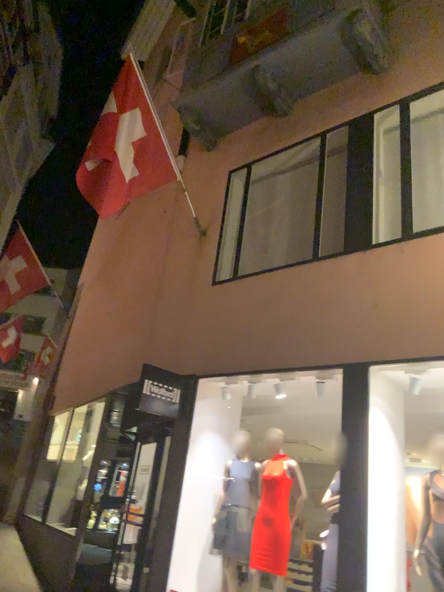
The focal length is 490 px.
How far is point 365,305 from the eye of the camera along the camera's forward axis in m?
4.27

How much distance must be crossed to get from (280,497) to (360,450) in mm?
951

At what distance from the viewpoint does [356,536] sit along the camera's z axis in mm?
3580

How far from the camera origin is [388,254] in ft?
14.3

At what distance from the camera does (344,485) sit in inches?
148

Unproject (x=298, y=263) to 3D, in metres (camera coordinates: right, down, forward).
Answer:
(0.78, -0.27, 4.99)

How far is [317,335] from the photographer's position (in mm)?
4477

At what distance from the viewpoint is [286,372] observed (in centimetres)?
457

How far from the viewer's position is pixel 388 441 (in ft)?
13.3

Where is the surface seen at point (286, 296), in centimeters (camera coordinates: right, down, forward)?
(65, 6, 486)

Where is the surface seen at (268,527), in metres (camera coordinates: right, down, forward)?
(0.41, 2.09, 4.34)

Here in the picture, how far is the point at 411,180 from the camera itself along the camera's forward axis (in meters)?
4.48

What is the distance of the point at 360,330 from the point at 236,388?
1.44 meters

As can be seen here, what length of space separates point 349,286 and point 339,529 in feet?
6.55

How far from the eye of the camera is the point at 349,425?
13.0 ft
